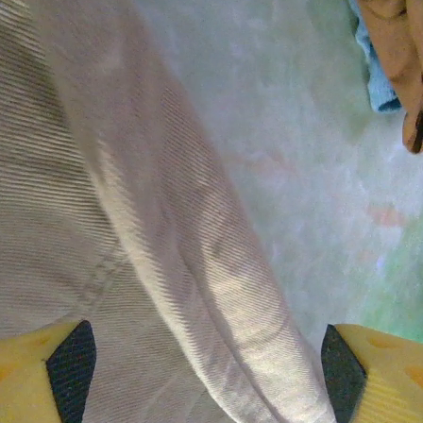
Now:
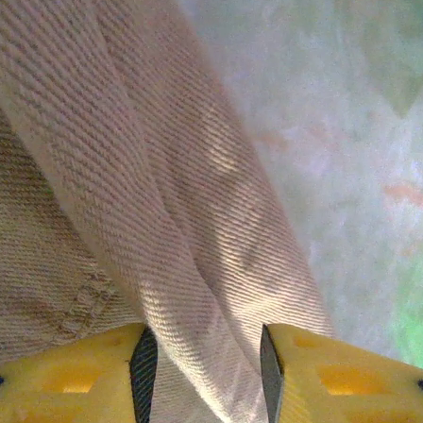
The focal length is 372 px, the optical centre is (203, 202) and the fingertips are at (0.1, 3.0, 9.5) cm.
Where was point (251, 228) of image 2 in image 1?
[218, 226]
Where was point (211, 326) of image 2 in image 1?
[193, 298]
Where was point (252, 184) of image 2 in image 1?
[218, 195]
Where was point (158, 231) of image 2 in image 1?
[155, 227]
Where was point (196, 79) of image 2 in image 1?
[182, 121]
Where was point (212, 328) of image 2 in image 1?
[194, 300]
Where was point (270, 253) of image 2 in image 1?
[232, 246]
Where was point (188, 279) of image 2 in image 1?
[174, 263]
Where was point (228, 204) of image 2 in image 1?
[201, 208]
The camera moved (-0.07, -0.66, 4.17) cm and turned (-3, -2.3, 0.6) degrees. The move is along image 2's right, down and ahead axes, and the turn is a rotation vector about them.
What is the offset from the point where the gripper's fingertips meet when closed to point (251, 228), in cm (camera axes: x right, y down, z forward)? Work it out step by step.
Same point in image 1: (218, 226)
Lens distortion: small
With the camera's turn undone = (218, 226) rotated by (3, 2.3, -0.6) degrees = (233, 206)
Parallax in y = 206 - 228 = -22 px
Pixels from centre = 206 - 202 = 4 px
Depth = (focal length × move down - pixels from centre × move ahead) / parallax = (372 × (-0.66) - 4 × 4.17) / (-22) = (-245.52 - 16.68) / (-22) = -262.2 / (-22) = 11.9 cm
Right of the camera = (x - centre x) × depth / focal length = (251 - 203) × 11.9 / 372 = 1.5 cm
Down from the camera = (y - centre y) × depth / focal length = (228 - 202) × 11.9 / 372 = 0.8 cm
Offset = (right, down, depth) - fingertips = (1.5, 0.8, 11.9) - (0.1, 3.0, 9.5) = (1.4, -2.2, 2.4) cm
Between the fingers? no
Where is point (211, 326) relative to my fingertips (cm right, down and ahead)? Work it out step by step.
Same point in image 1: (193, 298)
Lens distortion: small
With the camera's turn undone = (193, 298) rotated by (3, 2.3, -0.6) degrees = (209, 277)
Parallax in y = 277 - 326 = -49 px
Pixels from centre = 277 - 202 = 75 px
Depth = (focal length × move down - pixels from centre × move ahead) / parallax = (372 × (-0.66) - 75 × 4.17) / (-49) = (-245.52 - 312.75) / (-49) = -558.27 / (-49) = 11.4 cm
Right of the camera = (x - centre x) × depth / focal length = (211 - 203) × 11.4 / 372 = 0.2 cm
Down from the camera = (y - centre y) × depth / focal length = (326 - 202) × 11.4 / 372 = 3.8 cm
Offset = (right, down, depth) - fingertips = (0.2, 3.8, 11.4) - (0.1, 3.0, 9.5) = (0.1, 0.8, 1.9) cm
Between the fingers? maybe
